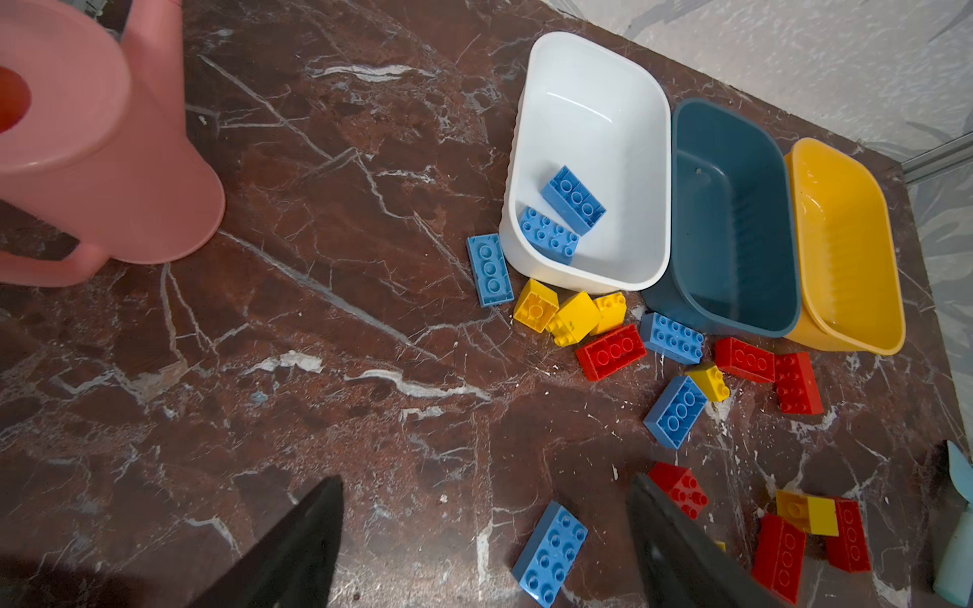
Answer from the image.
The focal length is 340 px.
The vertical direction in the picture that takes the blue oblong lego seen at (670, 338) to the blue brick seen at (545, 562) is down.
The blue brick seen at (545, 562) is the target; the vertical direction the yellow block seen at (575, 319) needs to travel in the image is down.
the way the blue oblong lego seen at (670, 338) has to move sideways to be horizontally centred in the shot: left.
